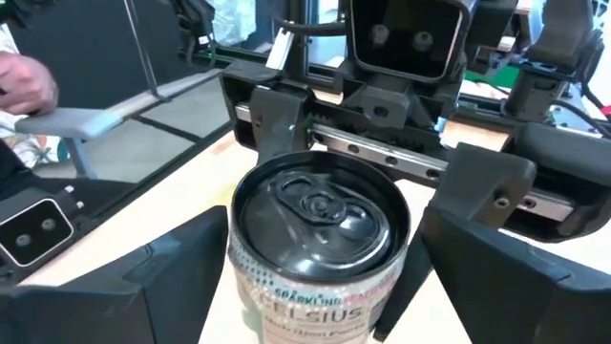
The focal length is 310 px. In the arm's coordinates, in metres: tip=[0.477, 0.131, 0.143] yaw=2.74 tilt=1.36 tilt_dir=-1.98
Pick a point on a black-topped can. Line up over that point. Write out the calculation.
Black-topped can: pixel (321, 211)
Spot straight below the gripper: (333, 225)
Offset right in the image ≈ -0.006 m
Offset up in the image ≈ -0.006 m (measured parallel to the ground, though from here the point appears above the landing spot)
Image right, in the arm's axes = (cos(yaw), sin(yaw)) = (cos(2.74), sin(2.74)) = (-0.920, 0.391)
Image up, in the arm's axes = (-sin(yaw), cos(yaw)) = (-0.391, -0.920)
Move = offset right × image right + offset up × image up = -0.006 × (-0.920, 0.391) + (-0.006) × (-0.391, -0.920) = (0.008, 0.003) m
New position = tip + move = (0.477, 0.131) + (0.008, 0.003) = (0.485, 0.134) m
Distance to move = √(0.008² + 0.003²) = 0.009 m
Lined up already (within 0.02 m)? 0.009 < 0.02, so yes
